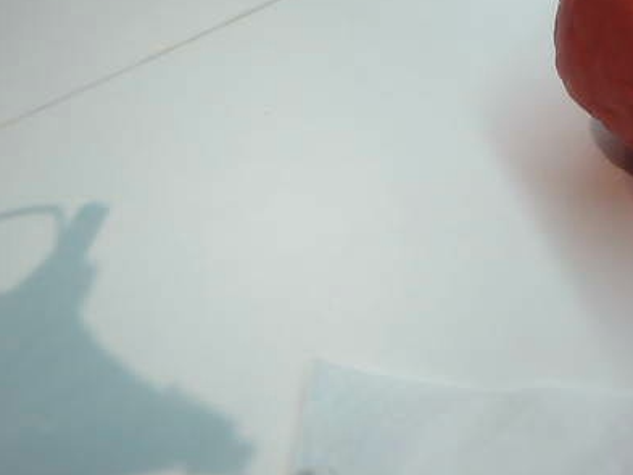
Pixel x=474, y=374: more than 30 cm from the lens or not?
No
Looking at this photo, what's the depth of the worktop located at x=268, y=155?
About 28.0 cm
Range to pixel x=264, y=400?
About 21.2 cm
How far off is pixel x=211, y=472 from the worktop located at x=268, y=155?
About 12.3 cm
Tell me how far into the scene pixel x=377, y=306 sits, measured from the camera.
About 21.8 cm
